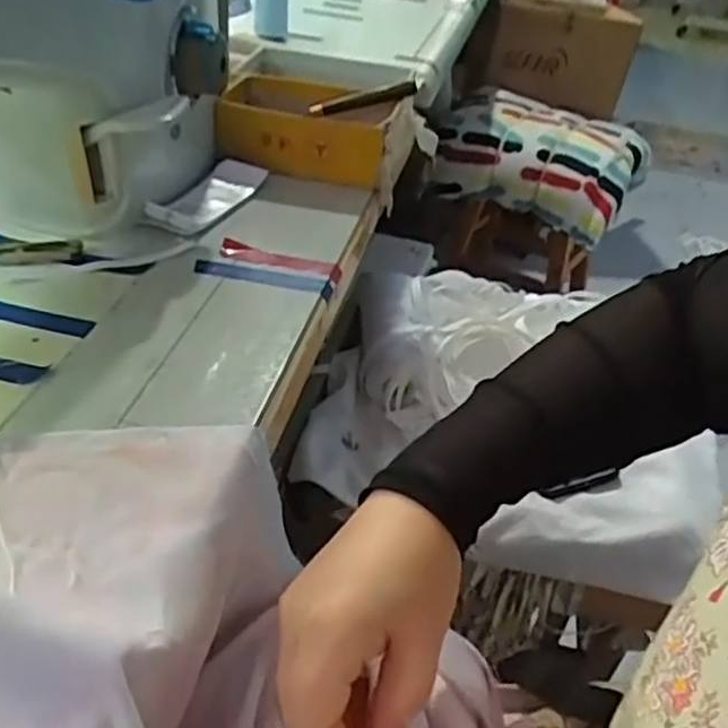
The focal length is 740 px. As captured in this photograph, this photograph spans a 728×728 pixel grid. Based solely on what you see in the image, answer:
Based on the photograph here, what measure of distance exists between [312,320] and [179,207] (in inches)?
6.20

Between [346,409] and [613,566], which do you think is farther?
[346,409]

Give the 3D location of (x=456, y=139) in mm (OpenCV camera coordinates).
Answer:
(219, -534, 1786)

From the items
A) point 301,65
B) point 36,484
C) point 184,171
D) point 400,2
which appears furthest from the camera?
point 400,2

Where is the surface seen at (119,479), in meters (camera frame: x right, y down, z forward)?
(-0.114, 0.054, 0.342)

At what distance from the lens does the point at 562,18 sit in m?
2.088

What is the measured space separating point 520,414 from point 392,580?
10.6cm

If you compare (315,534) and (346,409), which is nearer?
(315,534)

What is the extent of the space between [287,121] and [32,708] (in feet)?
1.569

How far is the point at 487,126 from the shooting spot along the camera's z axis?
5.746 ft

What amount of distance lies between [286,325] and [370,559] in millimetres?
199

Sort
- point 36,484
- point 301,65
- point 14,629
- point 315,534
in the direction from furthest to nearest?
1. point 301,65
2. point 315,534
3. point 36,484
4. point 14,629

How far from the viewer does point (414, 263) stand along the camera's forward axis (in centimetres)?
138.1

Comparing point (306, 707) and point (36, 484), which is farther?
point (36, 484)

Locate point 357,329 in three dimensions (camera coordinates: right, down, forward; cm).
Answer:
(-0.7, -4.0, 86.0)

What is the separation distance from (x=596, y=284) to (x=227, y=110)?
1.976 metres

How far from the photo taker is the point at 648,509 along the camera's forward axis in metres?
0.640

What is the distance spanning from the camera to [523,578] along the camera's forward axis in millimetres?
664

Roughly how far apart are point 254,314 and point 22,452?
0.166m

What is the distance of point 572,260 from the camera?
5.906 ft

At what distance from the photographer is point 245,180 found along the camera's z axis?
1.948 ft

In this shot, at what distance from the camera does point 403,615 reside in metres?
0.290

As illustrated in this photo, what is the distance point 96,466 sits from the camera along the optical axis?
34.5cm
